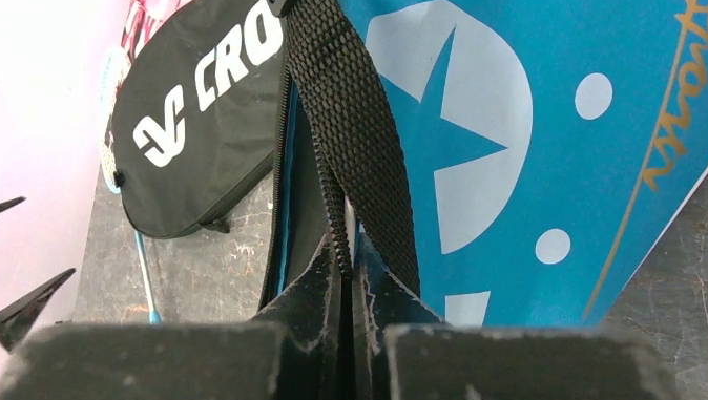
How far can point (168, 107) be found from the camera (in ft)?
1.59

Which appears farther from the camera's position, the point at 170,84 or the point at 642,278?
the point at 170,84

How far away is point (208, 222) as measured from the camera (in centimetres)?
48.7

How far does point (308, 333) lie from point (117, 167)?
1.939 feet

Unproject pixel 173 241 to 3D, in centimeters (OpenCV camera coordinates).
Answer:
(-22.3, 5.2, 56.1)

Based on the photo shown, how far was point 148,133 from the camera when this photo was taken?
508 millimetres

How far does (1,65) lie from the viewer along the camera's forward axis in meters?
0.71

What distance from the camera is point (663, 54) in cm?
20.1

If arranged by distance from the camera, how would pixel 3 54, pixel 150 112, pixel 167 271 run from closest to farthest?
pixel 150 112
pixel 167 271
pixel 3 54

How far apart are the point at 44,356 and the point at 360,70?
0.09 m

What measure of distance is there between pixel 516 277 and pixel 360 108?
133mm

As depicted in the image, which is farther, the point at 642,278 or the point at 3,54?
the point at 3,54

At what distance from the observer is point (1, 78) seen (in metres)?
0.71

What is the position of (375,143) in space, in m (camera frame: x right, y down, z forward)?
(0.005, -0.014, 0.111)

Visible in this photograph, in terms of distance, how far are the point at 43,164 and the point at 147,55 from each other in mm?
412

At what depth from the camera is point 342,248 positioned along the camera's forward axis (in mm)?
114

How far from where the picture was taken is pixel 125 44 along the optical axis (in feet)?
2.17

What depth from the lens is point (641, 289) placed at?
22.2 centimetres

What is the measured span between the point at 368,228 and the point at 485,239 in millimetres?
101

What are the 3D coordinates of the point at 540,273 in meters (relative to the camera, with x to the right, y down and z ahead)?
(0.086, 0.034, 0.209)

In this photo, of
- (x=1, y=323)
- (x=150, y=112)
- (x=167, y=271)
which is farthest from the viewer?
(x=167, y=271)

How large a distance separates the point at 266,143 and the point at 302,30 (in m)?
0.32

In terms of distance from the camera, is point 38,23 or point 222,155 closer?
point 222,155
